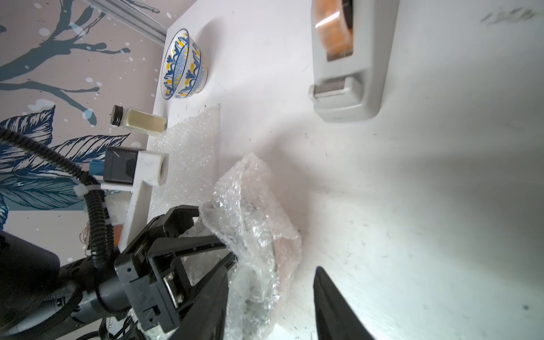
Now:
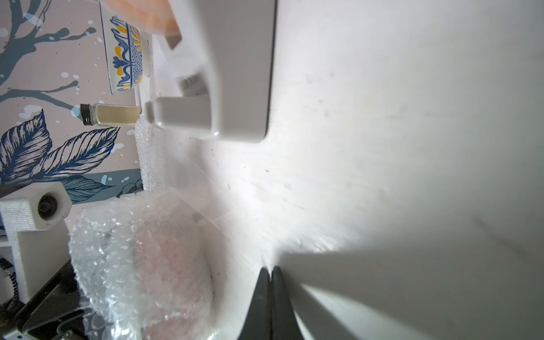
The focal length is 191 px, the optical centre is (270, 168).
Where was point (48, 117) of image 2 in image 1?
[58, 114]
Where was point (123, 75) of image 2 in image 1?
[188, 85]
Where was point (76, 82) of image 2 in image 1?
[98, 89]
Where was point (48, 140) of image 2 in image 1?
[49, 136]
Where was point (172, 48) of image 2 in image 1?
[329, 60]
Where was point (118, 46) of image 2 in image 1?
[193, 63]
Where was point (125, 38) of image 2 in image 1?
[198, 59]
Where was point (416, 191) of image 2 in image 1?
[480, 120]
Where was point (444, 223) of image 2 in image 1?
[493, 129]
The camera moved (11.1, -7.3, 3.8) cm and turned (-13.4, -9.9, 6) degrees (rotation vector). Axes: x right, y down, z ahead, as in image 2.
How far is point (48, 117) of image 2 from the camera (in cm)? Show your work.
Same point in image 1: (58, 114)
Lens distortion: small
With the camera's turn undone = (58, 114) rotated by (13.4, 9.9, -6) degrees = (102, 95)
Disparity in x = 102 − 48 = 54 px
Pixels from centre = 102 − 270 = -168 px
Depth = (focal length × move right − pixels from centre × move ahead) / disparity = (191 × 11.1 − (-168) × 3.8) / 54 = (2120.1 − (-638.4)) / 54 = 2758.5 / 54 = 51.1 cm
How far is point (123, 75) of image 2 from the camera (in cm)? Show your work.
Same point in image 1: (188, 85)
Lens distortion: small, but non-square pixels can throw off triangulation
Depth ≈ 28.3 cm
